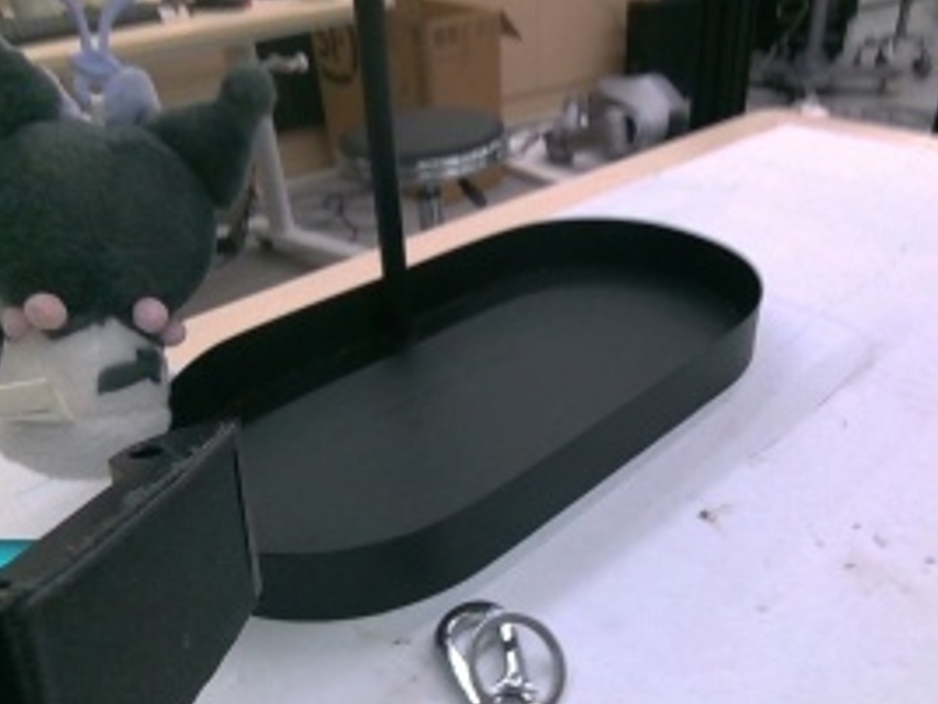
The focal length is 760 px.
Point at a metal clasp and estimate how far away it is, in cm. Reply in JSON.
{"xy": [498, 667], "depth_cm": 22.1}
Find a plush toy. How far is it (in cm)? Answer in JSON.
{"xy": [75, 253], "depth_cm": 23.3}
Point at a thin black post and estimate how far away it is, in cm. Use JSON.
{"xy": [379, 155], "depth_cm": 32.1}
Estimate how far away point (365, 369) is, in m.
0.356
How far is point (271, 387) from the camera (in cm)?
33.6
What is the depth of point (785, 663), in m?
0.220
